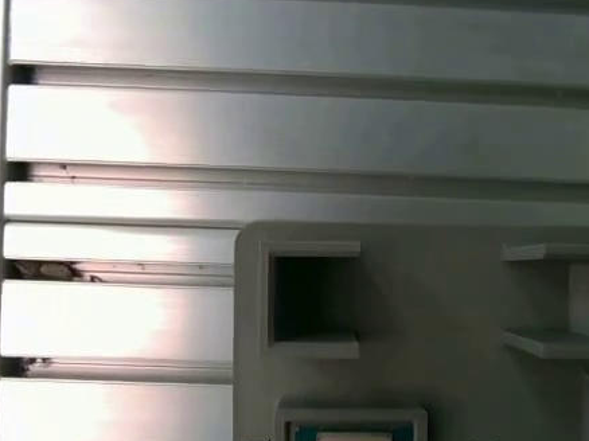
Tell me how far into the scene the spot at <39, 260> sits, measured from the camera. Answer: 228 mm.
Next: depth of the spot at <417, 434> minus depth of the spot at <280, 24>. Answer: -33 mm.
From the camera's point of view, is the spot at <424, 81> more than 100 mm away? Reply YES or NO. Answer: YES.
